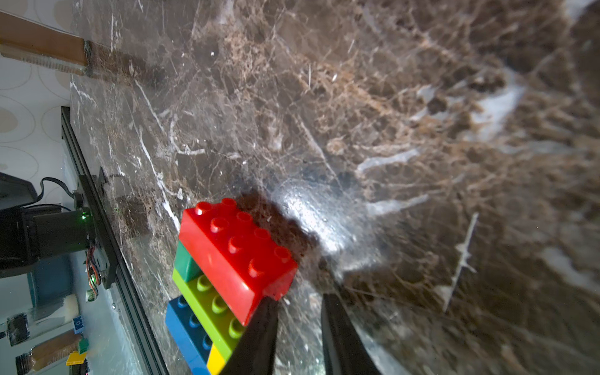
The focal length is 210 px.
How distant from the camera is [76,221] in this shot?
33.5cm

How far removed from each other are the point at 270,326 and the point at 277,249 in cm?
3.6

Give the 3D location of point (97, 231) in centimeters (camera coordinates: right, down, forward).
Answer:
(-31.6, 6.5, 32.8)

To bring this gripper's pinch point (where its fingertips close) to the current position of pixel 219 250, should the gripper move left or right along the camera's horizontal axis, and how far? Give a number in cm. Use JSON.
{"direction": "left", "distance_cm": 3.9}

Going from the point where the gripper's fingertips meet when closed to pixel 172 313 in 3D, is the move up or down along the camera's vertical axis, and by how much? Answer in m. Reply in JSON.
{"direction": "down", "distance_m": 0.028}

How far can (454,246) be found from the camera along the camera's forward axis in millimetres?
73

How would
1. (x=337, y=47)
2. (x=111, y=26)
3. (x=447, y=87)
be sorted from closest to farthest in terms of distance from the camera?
(x=447, y=87) → (x=337, y=47) → (x=111, y=26)

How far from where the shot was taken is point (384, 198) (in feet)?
0.279

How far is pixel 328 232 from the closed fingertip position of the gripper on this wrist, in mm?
33

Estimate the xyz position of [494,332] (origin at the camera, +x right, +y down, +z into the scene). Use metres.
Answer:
(0.064, 0.044, 0.069)

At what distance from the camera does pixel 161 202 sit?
209 mm

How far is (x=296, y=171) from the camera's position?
11.0 centimetres

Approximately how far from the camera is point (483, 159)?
0.067 metres

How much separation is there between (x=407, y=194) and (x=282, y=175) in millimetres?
62

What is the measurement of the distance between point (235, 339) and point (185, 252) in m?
0.052

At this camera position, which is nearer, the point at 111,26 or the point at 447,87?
the point at 447,87

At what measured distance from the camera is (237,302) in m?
0.095

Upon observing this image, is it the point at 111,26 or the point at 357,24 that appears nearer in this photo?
the point at 357,24

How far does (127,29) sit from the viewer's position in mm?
222

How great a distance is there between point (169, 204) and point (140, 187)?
74 millimetres

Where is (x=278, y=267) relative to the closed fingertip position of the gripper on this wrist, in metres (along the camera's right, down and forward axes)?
(-0.011, -0.014, 0.008)

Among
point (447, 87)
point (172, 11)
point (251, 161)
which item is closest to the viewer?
point (447, 87)

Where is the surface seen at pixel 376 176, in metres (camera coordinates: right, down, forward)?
(0.032, -0.004, 0.086)

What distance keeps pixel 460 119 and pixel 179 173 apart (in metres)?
0.195

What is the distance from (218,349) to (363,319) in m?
0.076

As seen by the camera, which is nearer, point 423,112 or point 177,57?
point 423,112
